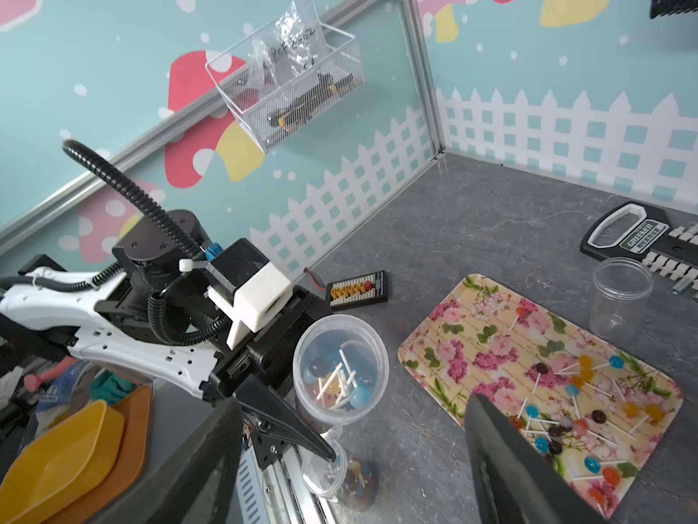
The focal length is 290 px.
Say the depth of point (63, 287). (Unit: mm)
~346 millimetres.

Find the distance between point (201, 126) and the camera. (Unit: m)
~0.598 metres.

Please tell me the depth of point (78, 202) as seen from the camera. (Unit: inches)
~20.9 inches.

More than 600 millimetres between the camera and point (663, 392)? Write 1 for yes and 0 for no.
0

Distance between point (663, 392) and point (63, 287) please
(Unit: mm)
~726 millimetres.

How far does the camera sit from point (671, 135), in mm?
~467 millimetres.

